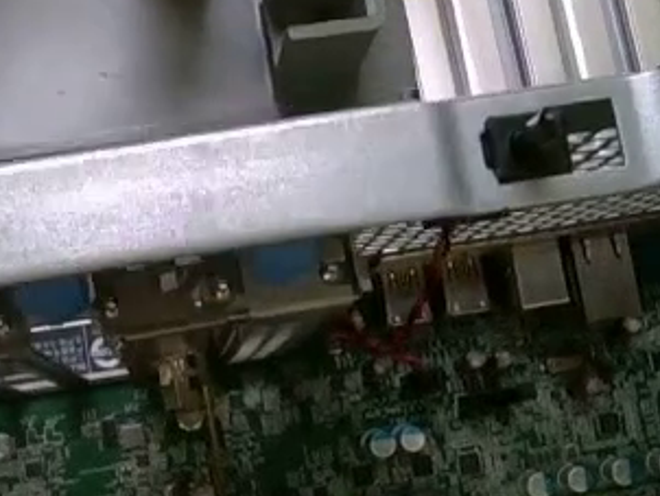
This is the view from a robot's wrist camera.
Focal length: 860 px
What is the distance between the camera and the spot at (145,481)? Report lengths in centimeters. The camera is 25.2 centimeters from the spot at (145,481).
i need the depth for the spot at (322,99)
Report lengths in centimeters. It's about 30.6 centimeters away.
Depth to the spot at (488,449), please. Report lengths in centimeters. Approximately 27.2 centimeters.
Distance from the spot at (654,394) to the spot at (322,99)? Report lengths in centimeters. 14.4 centimeters
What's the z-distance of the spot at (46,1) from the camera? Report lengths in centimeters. About 29.5 centimeters.
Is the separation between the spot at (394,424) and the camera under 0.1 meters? no
